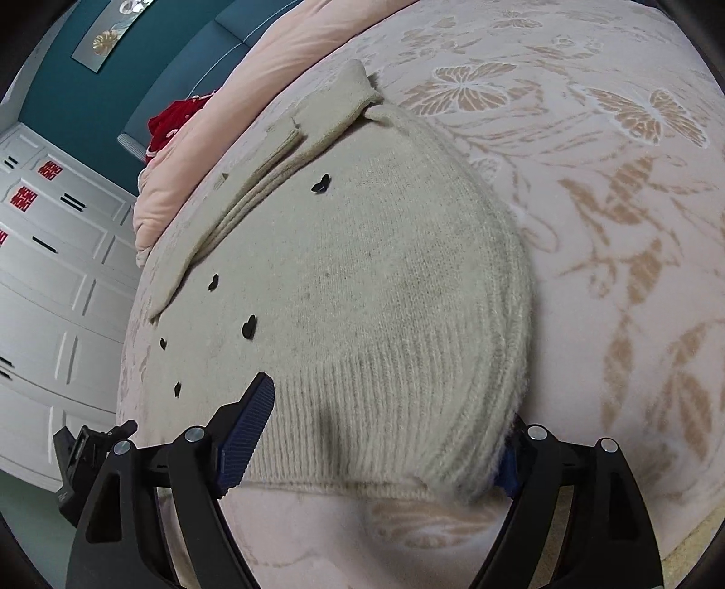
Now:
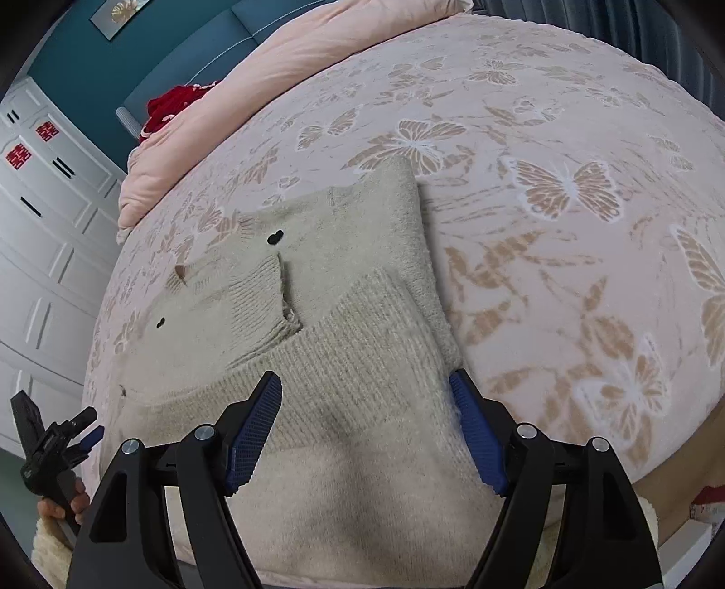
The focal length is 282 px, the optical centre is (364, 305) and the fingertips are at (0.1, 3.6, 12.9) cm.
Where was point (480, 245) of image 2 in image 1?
[599, 174]
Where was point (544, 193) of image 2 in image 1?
[633, 118]
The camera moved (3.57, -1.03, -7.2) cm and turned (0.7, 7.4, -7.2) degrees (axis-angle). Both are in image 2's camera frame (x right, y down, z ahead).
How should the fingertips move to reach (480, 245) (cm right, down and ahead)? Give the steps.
In image 1: (599, 174)
Lens distortion: too large to triangulate
Depth ≈ 18.6 cm
Right of the camera ≈ 8.3 cm
Down from the camera ≈ -4.2 cm
Offset = (right, down, depth) − fingertips = (8.3, -4.2, 18.6) − (0.1, 3.6, 12.9) = (8.2, -7.8, 5.7) cm
Is that point where the fingertips would close? no
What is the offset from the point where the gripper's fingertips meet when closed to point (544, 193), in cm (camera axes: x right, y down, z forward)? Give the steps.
In image 1: (633, 118)
Lens distortion: too large to triangulate
Depth ≈ 18.2 cm
Right of the camera ≈ 14.7 cm
Down from the camera ≈ -9.1 cm
Offset = (right, down, depth) − fingertips = (14.7, -9.1, 18.2) − (0.1, 3.6, 12.9) = (14.6, -12.7, 5.3) cm
Is that point where the fingertips would close? no
